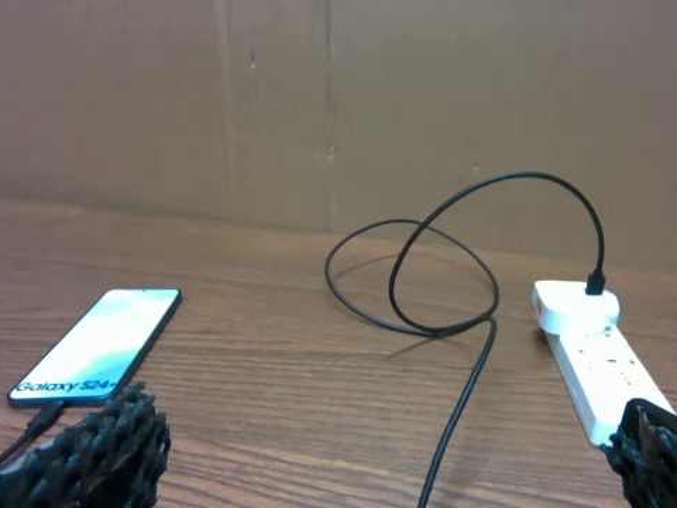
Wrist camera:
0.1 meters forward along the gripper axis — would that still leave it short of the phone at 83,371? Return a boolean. True
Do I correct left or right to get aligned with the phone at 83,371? Left.
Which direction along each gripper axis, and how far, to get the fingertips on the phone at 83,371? Left by 0.247 meters, then down by 0.162 meters, then forward by 0.210 meters.
